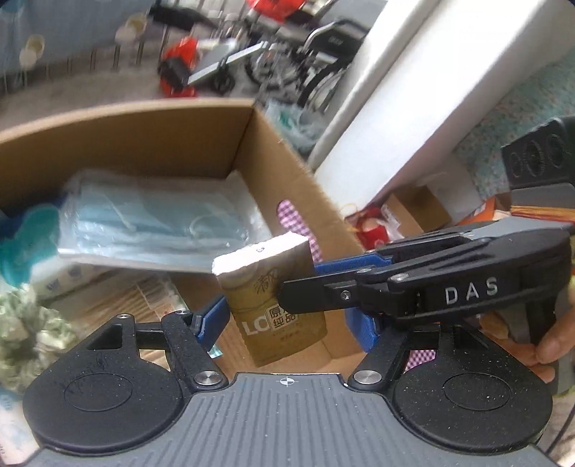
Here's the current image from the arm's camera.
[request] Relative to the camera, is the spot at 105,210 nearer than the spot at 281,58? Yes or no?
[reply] Yes
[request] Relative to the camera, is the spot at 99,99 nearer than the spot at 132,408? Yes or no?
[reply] No
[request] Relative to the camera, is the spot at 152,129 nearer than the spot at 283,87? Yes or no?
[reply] Yes
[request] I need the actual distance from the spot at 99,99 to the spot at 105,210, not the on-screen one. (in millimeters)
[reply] 1192 millimetres
